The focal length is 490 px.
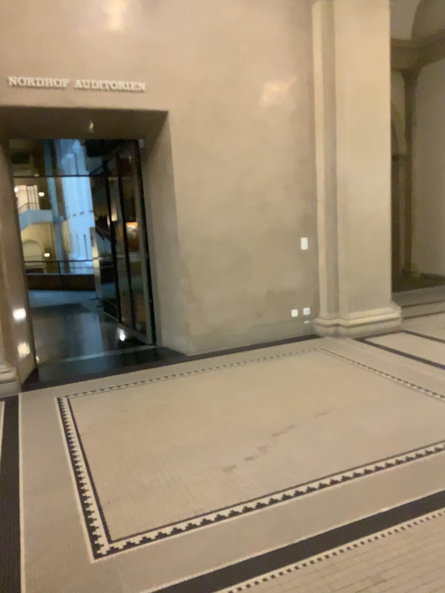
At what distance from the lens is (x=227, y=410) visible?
3.96m

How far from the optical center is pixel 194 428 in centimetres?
364

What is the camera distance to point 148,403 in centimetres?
420

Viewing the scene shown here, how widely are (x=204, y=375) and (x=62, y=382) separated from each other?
143cm

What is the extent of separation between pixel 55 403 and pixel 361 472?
2676mm

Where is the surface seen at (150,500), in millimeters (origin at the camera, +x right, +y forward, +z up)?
(-394, 2723, -1170)

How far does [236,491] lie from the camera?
2.77 metres

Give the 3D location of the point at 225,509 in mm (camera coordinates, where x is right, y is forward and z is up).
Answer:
(18, 2605, -1169)

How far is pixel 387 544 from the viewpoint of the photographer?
7.43 ft

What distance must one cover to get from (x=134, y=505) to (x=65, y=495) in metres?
0.44

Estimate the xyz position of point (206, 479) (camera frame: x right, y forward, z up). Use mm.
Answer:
(-91, 2916, -1129)

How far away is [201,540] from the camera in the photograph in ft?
7.79

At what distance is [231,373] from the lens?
16.1ft

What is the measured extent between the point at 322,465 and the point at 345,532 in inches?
25.6

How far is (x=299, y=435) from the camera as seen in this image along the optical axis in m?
3.42

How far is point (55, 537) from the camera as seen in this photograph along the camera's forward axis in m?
2.44
